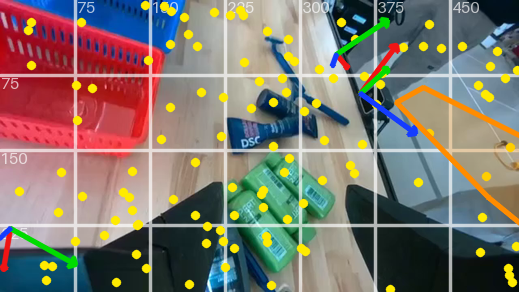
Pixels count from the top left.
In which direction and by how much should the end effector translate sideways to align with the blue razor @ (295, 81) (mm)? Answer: Roughly 38 millimeters to the right for the blue razor @ (295, 81).
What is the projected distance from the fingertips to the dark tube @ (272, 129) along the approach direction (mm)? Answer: About 195 millimeters.
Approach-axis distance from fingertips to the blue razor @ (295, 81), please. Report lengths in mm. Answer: That'd be 295 millimeters.
